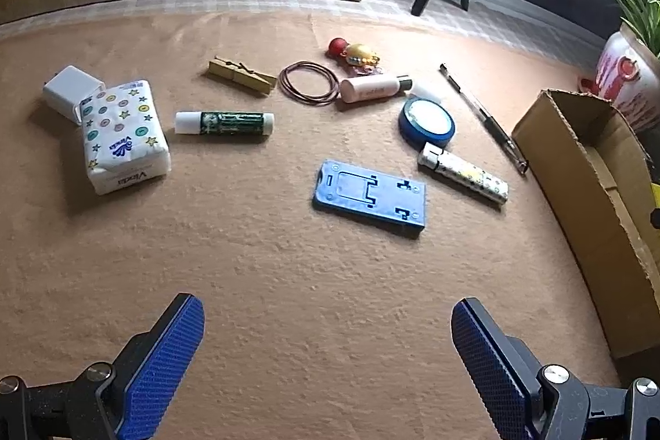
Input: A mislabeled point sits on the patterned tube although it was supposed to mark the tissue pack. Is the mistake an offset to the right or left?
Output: right
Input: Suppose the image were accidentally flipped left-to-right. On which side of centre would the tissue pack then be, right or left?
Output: right
